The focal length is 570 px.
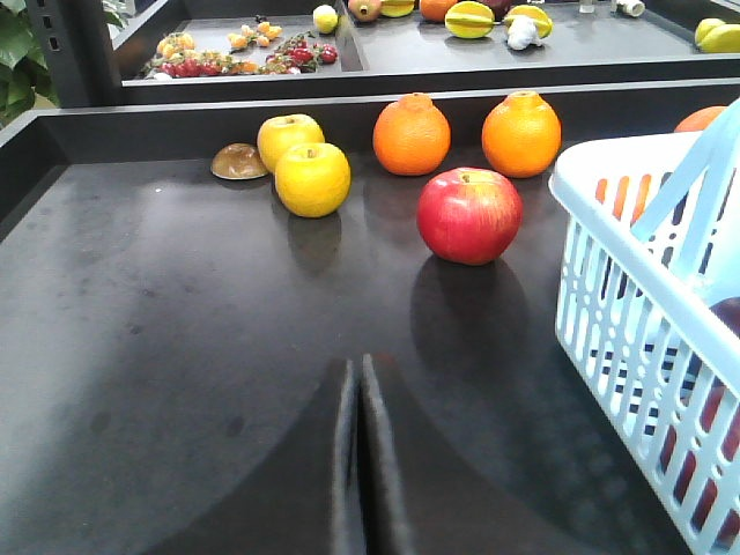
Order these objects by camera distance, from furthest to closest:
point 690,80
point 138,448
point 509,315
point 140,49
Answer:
point 140,49 > point 690,80 > point 509,315 > point 138,448

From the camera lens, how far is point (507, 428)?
381mm

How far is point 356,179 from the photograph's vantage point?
69.9 cm

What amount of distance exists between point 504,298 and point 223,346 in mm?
237

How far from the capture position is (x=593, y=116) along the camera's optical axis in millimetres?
771

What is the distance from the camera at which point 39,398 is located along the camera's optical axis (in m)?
0.41

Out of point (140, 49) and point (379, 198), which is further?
point (140, 49)

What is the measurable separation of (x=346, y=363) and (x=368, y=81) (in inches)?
30.06

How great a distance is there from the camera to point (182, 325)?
47.8cm

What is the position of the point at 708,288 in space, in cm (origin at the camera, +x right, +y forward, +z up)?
(26.9, 43.4, -2.6)

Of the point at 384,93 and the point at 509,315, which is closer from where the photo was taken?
the point at 509,315

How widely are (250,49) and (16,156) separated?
2.878 ft

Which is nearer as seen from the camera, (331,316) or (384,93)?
(331,316)

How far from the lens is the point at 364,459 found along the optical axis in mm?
95

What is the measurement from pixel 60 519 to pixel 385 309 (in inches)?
10.67

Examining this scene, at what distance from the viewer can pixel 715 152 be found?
12.55 inches

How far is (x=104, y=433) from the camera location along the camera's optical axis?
0.39 metres

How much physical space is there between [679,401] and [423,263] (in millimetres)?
281

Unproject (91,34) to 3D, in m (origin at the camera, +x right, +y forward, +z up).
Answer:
(-0.335, 0.748, 0.284)

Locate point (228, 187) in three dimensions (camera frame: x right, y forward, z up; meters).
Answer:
(-0.148, 0.689, 0.079)

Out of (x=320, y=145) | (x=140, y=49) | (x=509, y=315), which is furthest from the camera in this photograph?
(x=140, y=49)

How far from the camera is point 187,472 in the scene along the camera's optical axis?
0.36 metres

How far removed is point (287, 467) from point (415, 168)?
0.62m
